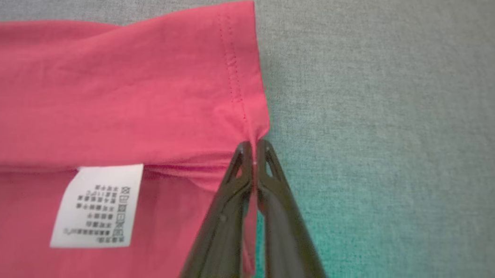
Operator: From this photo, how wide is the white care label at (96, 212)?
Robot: 26 mm
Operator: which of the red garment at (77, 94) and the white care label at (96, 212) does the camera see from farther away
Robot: the red garment
